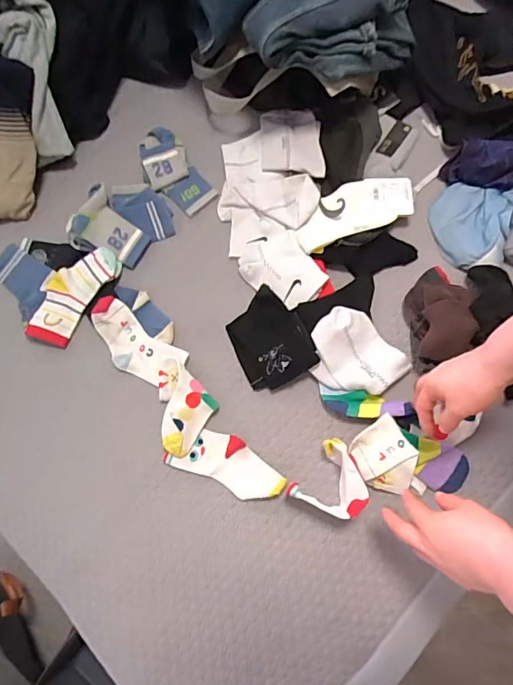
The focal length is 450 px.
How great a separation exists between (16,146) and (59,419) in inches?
16.33

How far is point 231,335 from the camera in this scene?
2.230ft

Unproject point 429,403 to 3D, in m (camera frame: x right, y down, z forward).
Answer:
(0.201, 0.071, 0.524)

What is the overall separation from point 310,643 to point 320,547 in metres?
0.11

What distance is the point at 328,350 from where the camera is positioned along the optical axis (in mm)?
642

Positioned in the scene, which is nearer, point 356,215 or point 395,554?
point 395,554

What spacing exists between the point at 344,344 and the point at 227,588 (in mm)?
359

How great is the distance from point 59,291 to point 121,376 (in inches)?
6.48

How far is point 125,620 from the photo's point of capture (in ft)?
1.89

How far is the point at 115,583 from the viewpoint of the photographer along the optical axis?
0.58 m

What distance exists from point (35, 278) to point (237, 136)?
0.41m

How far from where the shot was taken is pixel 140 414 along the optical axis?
2.162 ft

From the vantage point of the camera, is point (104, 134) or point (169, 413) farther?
point (104, 134)

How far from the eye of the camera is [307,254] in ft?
2.26

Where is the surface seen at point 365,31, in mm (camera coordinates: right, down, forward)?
(156, -443, 646)

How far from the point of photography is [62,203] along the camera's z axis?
758mm

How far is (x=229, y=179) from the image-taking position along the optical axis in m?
0.74

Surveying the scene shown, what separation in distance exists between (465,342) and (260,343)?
0.28 m

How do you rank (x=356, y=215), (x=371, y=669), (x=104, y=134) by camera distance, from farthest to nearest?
(x=104, y=134) → (x=356, y=215) → (x=371, y=669)

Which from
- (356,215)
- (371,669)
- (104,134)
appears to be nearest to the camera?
(371,669)

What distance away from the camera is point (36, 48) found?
657 mm

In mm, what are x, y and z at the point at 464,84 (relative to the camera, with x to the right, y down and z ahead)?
(345, -427, 750)

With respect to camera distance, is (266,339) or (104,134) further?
(104,134)
